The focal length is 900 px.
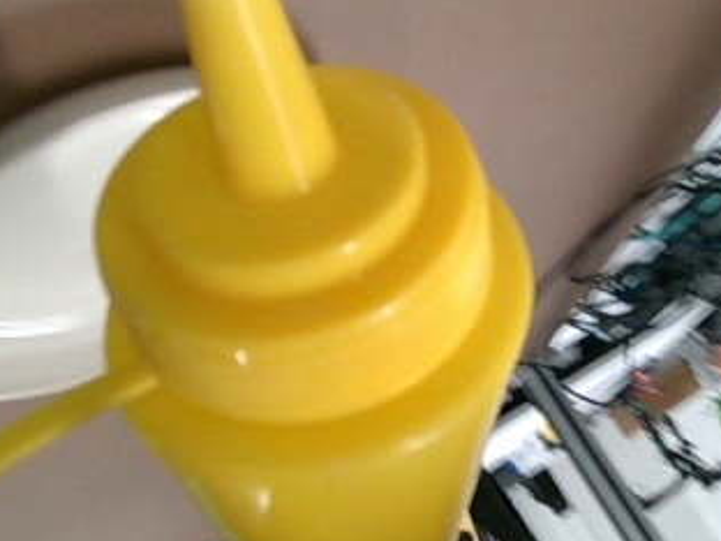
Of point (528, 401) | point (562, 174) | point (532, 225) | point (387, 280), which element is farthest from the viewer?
point (528, 401)

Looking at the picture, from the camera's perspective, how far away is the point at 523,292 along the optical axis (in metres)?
0.092

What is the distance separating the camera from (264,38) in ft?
0.237

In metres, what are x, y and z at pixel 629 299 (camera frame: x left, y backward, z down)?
(-0.311, -1.006, 0.033)

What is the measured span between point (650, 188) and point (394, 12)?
464 mm

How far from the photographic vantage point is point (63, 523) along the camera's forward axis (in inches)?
27.47

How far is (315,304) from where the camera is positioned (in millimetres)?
76

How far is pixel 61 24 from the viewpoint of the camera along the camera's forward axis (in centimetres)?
27.3

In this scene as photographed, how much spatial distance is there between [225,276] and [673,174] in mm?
744

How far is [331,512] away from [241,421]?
0.013 m

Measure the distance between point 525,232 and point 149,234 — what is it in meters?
0.629

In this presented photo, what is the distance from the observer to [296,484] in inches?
3.36

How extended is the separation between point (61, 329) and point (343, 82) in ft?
1.168

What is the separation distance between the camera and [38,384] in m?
0.417

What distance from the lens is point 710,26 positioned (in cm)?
52.9

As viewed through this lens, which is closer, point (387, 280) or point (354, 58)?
point (387, 280)

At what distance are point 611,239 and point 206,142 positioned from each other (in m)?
0.782

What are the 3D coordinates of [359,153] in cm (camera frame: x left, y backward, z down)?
(0.0, -8.2, -1.1)

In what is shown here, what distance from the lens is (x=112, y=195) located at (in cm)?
8.5

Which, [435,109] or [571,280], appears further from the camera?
[571,280]

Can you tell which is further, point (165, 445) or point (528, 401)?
point (528, 401)

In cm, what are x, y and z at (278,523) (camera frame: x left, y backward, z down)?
(0.8, -9.1, 2.5)

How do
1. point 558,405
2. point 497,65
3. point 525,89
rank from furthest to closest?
point 558,405
point 525,89
point 497,65
